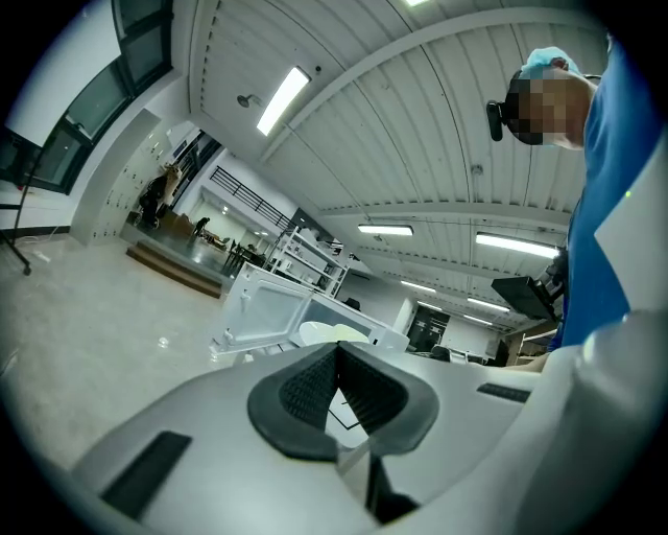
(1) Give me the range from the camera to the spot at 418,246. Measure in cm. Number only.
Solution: 349.0
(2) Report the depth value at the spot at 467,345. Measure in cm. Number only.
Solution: 362.7
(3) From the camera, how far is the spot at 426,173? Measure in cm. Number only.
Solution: 172.4
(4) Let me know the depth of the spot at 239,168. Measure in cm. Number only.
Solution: 470.9
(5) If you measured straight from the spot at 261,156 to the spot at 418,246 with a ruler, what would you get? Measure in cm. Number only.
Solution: 399.7
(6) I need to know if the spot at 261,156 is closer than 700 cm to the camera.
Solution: Yes
